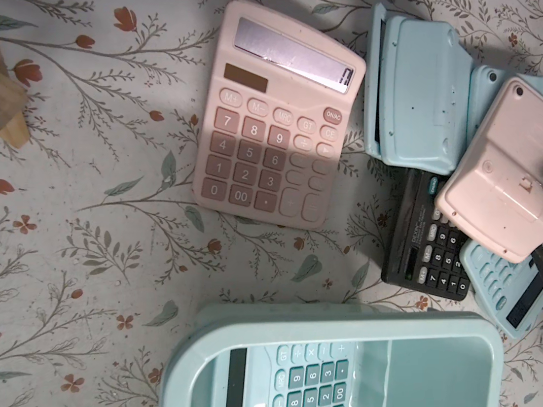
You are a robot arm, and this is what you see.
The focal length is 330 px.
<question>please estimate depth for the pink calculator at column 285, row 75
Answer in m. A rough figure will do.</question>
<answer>0.27 meters.</answer>
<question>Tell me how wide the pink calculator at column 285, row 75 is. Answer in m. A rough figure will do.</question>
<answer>0.12 meters.</answer>
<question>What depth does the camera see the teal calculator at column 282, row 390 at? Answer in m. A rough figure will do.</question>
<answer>0.28 meters.</answer>
